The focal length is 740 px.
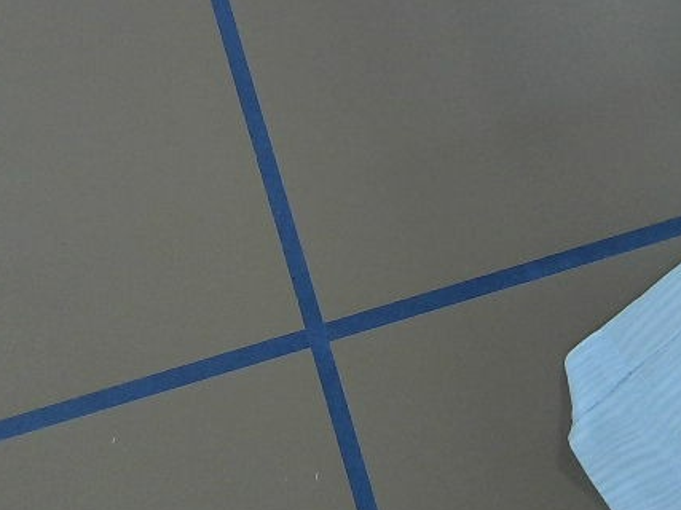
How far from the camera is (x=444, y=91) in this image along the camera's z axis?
0.406 metres

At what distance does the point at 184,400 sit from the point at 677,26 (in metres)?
0.338

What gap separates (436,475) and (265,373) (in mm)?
99

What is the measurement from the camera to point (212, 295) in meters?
0.390

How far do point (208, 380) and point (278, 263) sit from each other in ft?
0.228

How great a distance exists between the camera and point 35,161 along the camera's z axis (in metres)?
0.401

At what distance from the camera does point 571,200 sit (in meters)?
0.396

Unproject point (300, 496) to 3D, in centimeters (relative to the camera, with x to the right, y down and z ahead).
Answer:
(-2.0, 12.0, 37.5)

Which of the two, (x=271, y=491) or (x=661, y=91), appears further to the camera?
(x=661, y=91)

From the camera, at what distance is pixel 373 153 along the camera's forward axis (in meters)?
0.401

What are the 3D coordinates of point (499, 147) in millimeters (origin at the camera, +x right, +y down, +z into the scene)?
(87, -58, 401)

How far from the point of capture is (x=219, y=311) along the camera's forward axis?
388mm

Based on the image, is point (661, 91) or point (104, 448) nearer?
point (104, 448)

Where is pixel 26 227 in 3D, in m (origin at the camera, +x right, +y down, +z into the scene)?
(-0.168, -0.015, 0.396)

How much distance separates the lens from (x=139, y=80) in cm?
40.8

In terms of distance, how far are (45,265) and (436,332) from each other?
20.8 cm

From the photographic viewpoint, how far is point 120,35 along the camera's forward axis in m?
0.412

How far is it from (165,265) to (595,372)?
0.228m

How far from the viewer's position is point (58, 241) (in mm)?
395

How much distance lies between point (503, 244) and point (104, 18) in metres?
0.255
